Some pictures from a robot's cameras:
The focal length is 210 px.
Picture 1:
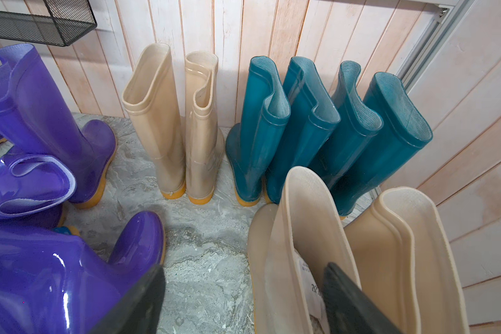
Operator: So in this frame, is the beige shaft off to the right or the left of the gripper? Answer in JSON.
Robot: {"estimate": "left"}
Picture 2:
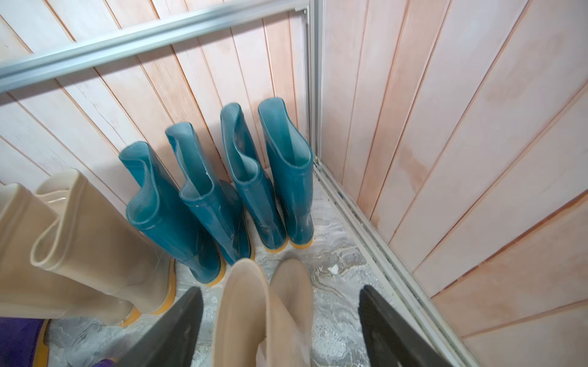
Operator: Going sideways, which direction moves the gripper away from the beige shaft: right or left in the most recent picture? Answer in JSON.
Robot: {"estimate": "right"}
